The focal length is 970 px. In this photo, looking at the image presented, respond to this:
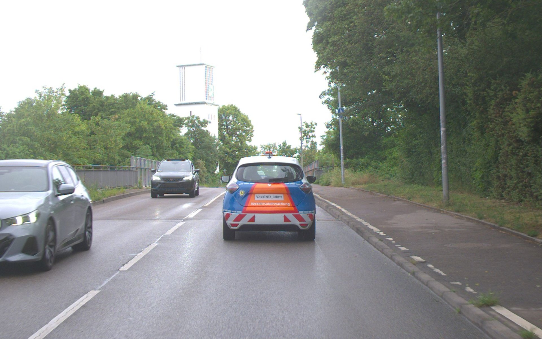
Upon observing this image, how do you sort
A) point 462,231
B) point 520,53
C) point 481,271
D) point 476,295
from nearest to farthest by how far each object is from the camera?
point 476,295, point 481,271, point 462,231, point 520,53

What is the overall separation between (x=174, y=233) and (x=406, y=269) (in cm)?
700

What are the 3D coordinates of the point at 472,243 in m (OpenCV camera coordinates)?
(3.33, 1.26, 15.81)

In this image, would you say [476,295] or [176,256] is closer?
[476,295]

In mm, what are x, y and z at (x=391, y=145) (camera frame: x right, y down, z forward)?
(8181, -1339, 64444)

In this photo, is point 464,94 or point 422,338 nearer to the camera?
point 422,338

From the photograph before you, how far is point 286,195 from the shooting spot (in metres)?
16.8

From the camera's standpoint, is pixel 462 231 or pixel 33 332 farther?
pixel 462 231

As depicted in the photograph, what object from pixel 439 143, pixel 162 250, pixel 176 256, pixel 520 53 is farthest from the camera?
pixel 439 143

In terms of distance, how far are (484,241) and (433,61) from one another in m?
11.0

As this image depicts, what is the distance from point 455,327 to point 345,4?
31.5 metres

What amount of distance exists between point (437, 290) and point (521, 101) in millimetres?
12860

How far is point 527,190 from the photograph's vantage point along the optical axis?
2340 cm

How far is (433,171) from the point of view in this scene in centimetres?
3679

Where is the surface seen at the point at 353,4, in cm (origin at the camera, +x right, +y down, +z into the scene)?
(343, -653, 3928)

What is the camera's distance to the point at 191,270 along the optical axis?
13269 mm

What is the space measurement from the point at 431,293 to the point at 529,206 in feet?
39.3

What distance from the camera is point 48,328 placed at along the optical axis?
865 centimetres

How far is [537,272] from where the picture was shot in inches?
483

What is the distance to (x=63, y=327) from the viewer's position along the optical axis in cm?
863

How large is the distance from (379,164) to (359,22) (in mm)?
25921

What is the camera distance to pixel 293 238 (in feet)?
54.7

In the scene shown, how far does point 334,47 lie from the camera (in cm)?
3939
